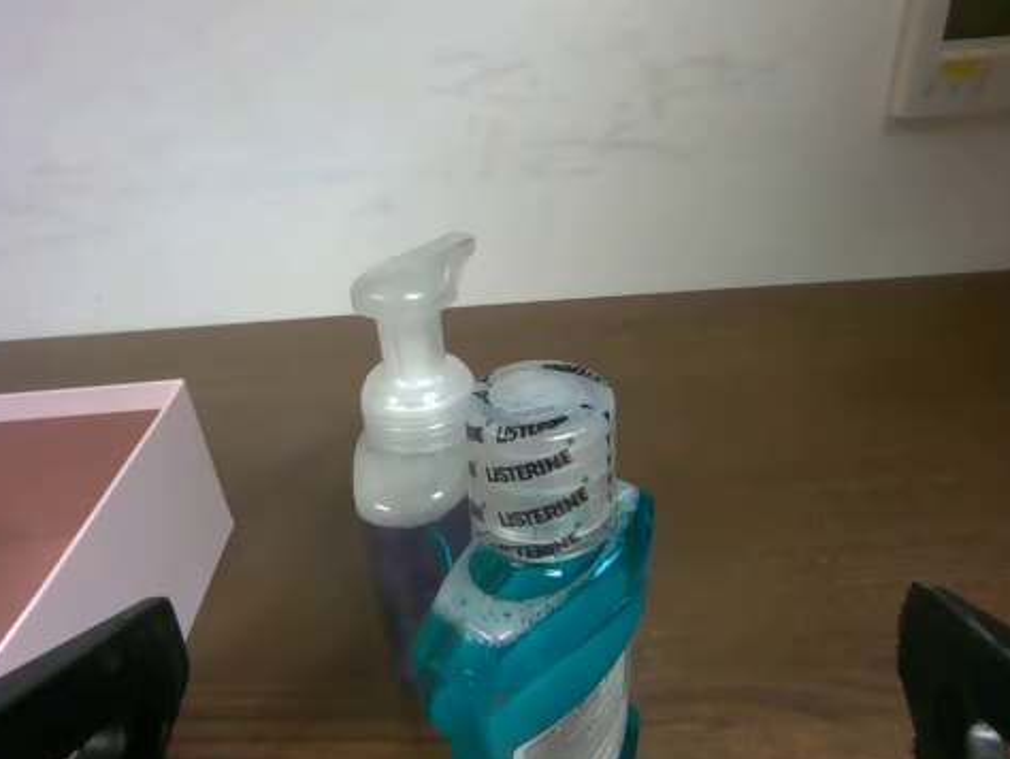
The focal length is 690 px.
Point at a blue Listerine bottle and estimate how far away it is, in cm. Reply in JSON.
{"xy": [531, 621], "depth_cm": 14.4}
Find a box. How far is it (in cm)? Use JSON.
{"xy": [35, 512], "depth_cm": 36.5}
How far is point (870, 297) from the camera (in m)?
0.593
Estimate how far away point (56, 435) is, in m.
0.341
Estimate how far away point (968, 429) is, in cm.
41.6
